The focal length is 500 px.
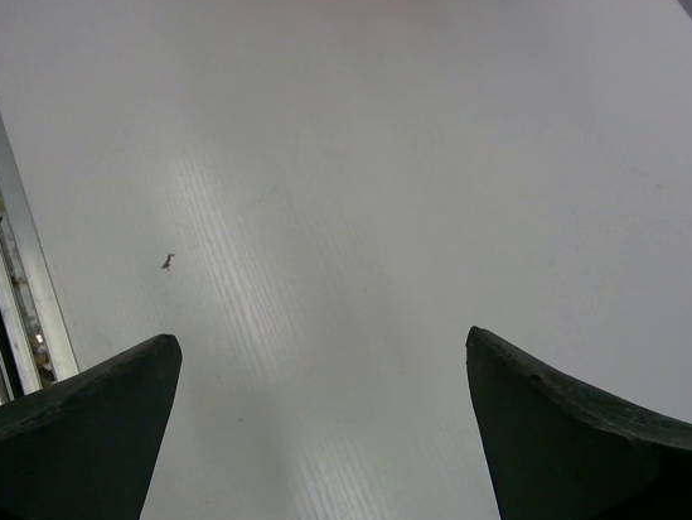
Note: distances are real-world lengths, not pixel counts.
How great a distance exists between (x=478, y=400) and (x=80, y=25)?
404 millimetres

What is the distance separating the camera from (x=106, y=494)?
0.100 meters

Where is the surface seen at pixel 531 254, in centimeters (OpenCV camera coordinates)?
(14.7, -0.4, 39.8)

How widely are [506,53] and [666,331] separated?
0.284 meters

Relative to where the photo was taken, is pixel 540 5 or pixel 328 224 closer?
pixel 328 224

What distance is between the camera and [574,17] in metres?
0.520

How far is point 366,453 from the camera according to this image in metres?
0.312

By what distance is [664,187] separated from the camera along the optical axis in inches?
18.13

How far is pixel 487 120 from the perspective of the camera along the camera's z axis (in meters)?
0.439

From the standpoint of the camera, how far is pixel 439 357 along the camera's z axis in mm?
348

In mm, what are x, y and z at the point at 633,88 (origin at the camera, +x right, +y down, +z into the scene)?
(286, -170, 501)

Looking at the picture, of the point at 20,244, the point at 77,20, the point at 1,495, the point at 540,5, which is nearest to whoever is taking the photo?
the point at 1,495

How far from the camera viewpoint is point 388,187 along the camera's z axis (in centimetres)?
39.0

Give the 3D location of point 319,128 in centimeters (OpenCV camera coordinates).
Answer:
(-2.1, -10.3, 39.6)

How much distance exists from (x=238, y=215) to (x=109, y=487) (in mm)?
265

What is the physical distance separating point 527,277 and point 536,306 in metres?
0.024

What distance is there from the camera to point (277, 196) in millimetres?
365

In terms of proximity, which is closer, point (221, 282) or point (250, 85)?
point (221, 282)

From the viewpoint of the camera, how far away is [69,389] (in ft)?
0.319

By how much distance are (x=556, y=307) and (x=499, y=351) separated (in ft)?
0.959

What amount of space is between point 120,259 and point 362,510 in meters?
0.221

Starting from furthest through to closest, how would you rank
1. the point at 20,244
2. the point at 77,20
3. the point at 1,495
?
1. the point at 77,20
2. the point at 20,244
3. the point at 1,495

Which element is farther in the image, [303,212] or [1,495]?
[303,212]
